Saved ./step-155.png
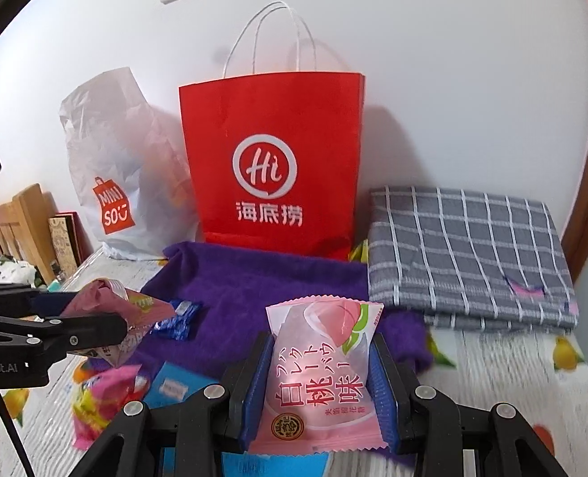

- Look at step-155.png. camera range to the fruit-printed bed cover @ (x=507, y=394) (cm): 19.6
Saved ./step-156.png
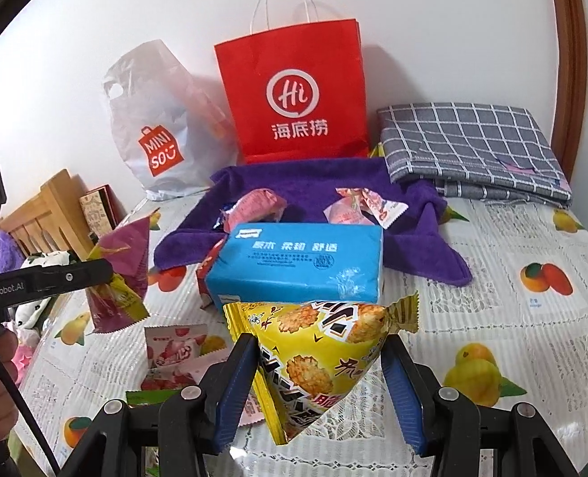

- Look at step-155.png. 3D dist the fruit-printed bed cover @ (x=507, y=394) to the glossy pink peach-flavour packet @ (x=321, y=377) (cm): 27.2
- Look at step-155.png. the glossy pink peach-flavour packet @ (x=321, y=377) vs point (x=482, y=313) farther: point (x=482, y=313)
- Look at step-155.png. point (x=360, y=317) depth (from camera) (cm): 10.7
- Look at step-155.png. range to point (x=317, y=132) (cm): 29.8
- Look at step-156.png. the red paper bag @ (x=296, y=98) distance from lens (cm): 40.5
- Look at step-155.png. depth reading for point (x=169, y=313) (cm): 16.6
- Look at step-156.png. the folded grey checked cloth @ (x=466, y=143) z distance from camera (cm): 38.9
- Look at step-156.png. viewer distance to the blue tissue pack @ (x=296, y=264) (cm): 22.8
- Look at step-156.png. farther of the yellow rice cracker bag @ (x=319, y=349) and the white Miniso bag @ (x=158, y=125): white Miniso bag
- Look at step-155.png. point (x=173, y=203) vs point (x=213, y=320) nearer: point (x=213, y=320)
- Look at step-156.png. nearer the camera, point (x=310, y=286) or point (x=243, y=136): point (x=310, y=286)
